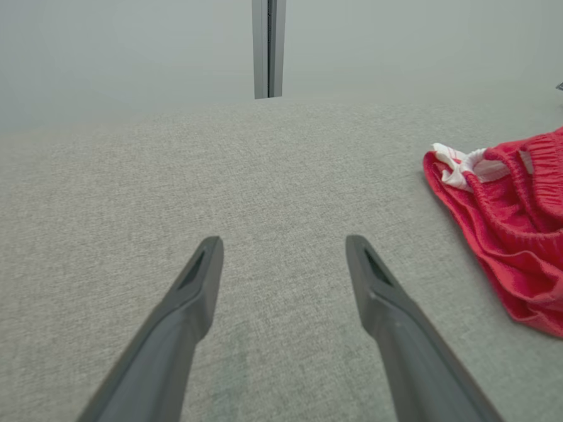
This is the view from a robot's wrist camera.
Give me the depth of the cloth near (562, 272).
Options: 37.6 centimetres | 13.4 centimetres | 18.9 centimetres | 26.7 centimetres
13.4 centimetres
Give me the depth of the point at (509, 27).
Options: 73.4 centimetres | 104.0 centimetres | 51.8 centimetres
73.4 centimetres
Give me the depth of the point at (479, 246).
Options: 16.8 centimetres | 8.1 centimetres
16.8 centimetres
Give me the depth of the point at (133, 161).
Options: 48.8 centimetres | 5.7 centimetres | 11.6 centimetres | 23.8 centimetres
23.8 centimetres
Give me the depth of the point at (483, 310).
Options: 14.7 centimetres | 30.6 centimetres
14.7 centimetres
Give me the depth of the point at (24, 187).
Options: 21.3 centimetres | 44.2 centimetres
21.3 centimetres
